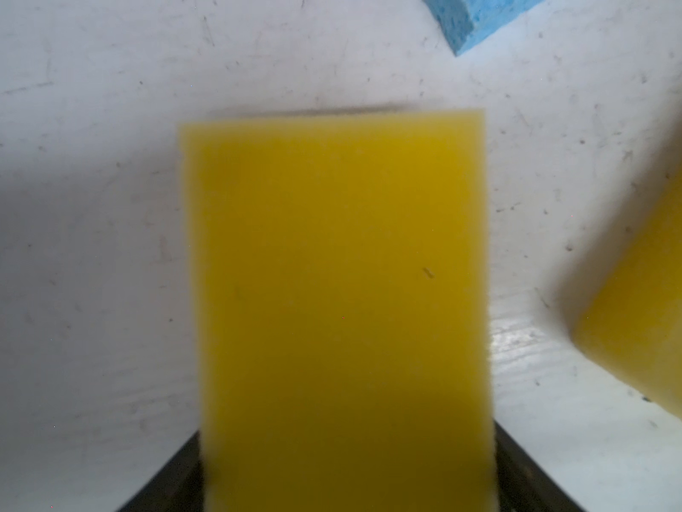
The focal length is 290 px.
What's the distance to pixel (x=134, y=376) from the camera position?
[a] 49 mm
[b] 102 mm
[b] 102 mm

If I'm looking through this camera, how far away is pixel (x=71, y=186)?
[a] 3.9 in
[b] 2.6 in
[a] 3.9 in

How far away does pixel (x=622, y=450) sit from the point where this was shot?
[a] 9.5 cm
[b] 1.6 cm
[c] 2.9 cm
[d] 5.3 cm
[a] 9.5 cm

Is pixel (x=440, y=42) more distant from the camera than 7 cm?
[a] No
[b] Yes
[b] Yes

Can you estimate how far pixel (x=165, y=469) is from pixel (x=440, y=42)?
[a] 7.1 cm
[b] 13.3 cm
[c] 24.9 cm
[b] 13.3 cm

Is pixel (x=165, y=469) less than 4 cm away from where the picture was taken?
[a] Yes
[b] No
[b] No

